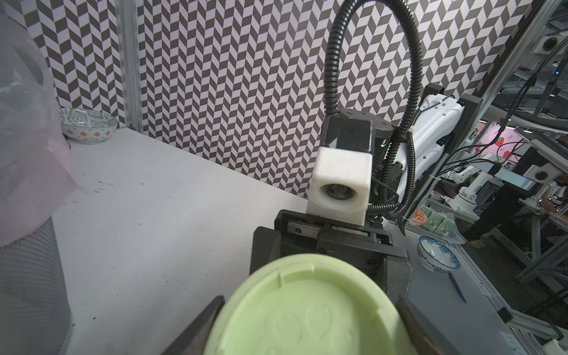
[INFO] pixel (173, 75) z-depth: 62.0cm
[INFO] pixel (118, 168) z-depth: 48.3cm
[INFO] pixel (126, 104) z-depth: 63.8cm
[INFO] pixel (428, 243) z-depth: 60.5cm
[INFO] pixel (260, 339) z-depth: 7.3cm
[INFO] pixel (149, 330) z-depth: 25.9cm
